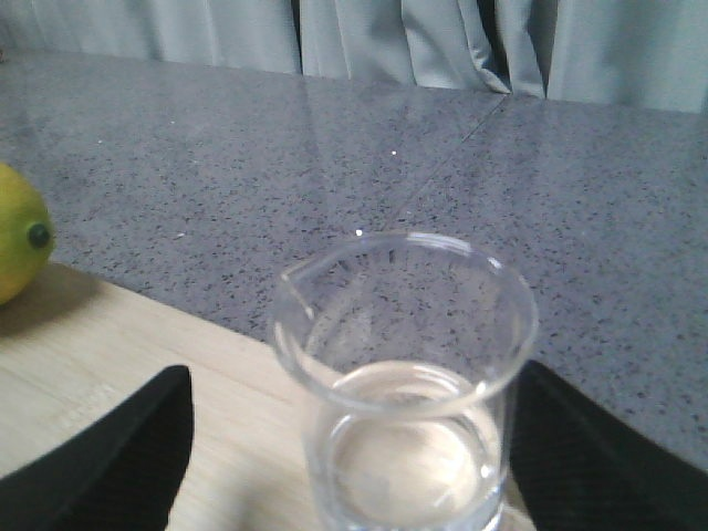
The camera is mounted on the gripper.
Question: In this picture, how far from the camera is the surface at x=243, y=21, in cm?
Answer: 52.3cm

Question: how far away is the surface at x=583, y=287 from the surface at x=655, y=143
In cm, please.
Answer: 16.7cm

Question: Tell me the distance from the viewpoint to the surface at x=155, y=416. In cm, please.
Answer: 9.0cm

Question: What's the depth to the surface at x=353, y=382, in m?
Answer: 0.172m

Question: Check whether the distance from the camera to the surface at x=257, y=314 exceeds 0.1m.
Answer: Yes

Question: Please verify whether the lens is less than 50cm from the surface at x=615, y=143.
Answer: Yes

